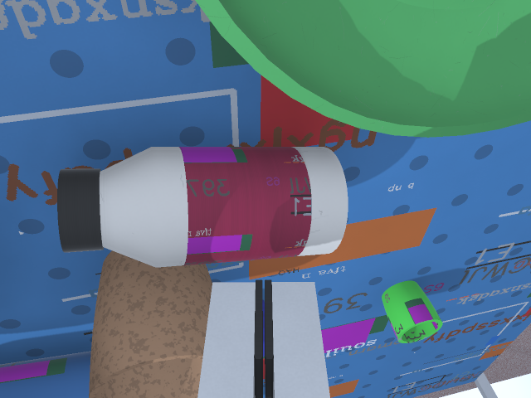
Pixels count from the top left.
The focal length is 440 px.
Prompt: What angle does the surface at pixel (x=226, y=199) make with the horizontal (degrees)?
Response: 52

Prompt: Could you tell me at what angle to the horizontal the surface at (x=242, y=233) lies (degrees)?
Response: 20

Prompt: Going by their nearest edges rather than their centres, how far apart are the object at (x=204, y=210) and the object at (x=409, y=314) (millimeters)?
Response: 135

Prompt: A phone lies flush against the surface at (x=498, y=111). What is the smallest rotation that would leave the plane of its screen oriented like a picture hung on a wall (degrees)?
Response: 8

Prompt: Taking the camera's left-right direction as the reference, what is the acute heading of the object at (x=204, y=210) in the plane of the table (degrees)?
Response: 12

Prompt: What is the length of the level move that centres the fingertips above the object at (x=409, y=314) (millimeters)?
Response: 195

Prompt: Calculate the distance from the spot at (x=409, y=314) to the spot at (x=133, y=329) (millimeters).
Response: 194

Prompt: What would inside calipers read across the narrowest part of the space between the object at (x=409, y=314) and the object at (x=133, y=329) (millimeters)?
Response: 140

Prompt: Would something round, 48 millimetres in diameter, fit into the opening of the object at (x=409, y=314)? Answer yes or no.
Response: no

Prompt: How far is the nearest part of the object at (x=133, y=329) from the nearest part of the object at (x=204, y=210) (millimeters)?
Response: 19

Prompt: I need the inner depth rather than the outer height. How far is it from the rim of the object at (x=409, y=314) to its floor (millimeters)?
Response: 27

